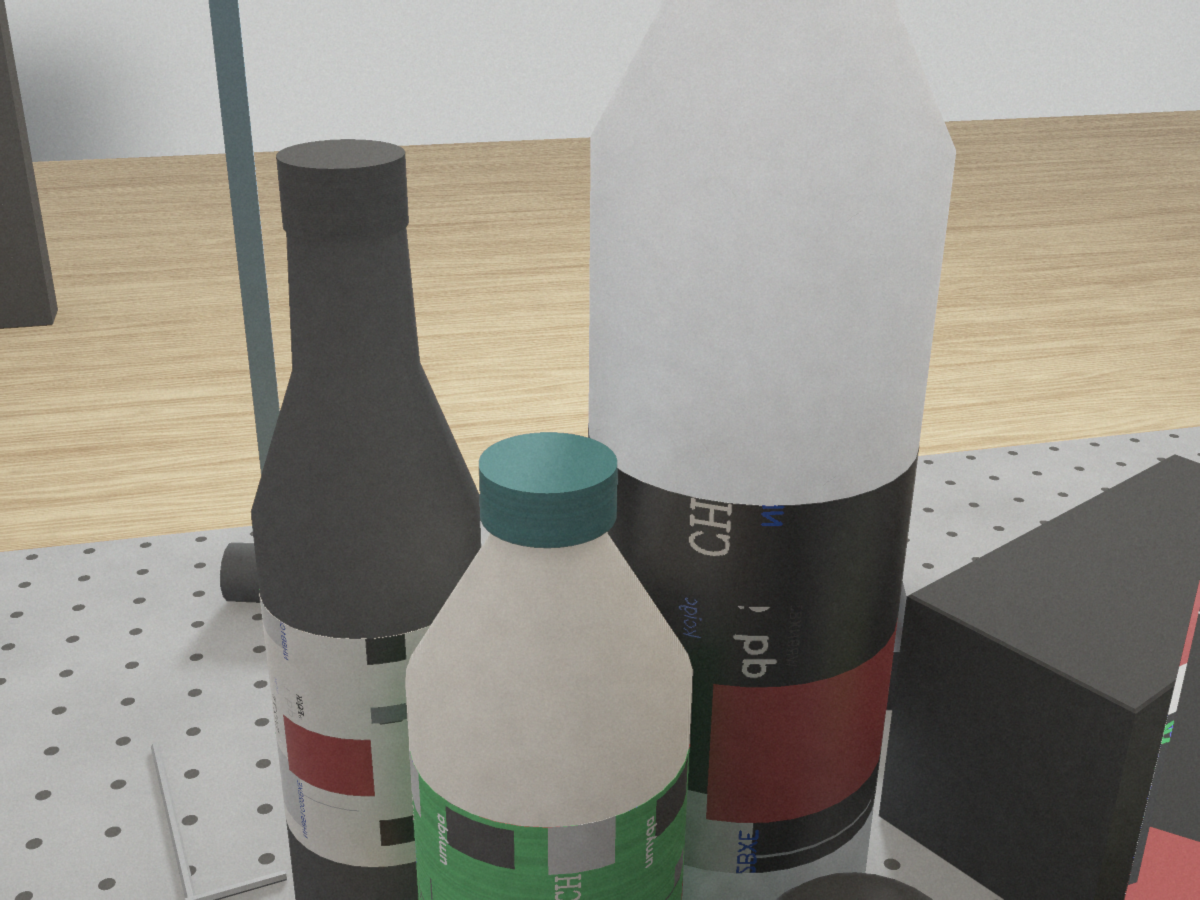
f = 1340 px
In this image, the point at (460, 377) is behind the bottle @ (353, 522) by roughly 2511 millimetres.
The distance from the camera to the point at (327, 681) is 345 millimetres.
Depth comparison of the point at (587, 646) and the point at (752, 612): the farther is the point at (752, 612).
